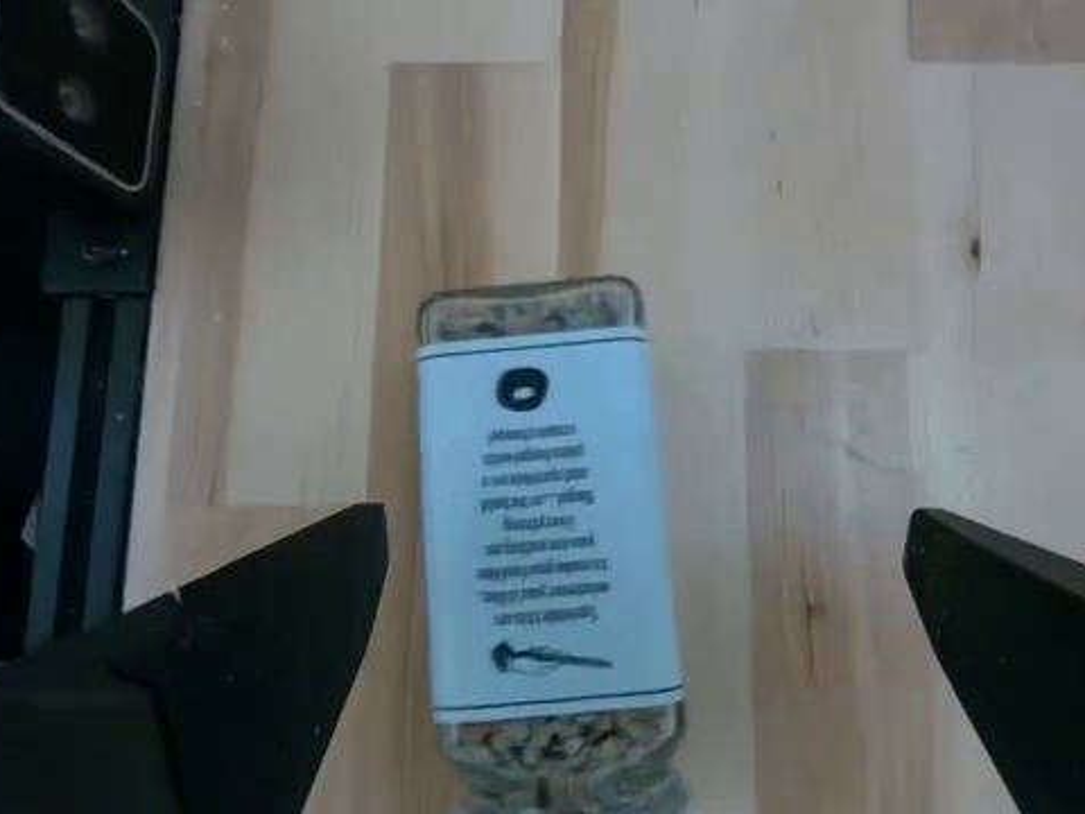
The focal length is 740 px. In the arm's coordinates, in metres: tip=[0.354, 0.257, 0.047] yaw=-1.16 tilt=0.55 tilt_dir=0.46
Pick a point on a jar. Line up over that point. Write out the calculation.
Jar: pixel (568, 760)
Spot straight below the gripper: (646, 539)
Offset right in the image ≈ -0.013 m
Offset up in the image ≈ -0.036 m
Image right, in the arm's axes = (cos(yaw), sin(yaw)) = (cos(-1.16), sin(-1.16)) = (0.399, -0.917)
Image up, in the arm's axes = (-sin(yaw), cos(yaw)) = (0.917, 0.399)
Move = offset right × image right + offset up × image up = -0.013 × (0.399, -0.917) + (-0.036) × (0.917, 0.399) = (-0.038, -0.002) m
New position = tip + move = (0.354, 0.257) + (-0.038, -0.002) = (0.316, 0.255) m
Distance to move = √((-0.038)² + (-0.002)²) = 0.038 m
Lined up before moving (within 0.02 m)? 0.038 ≥ 0.02, so no
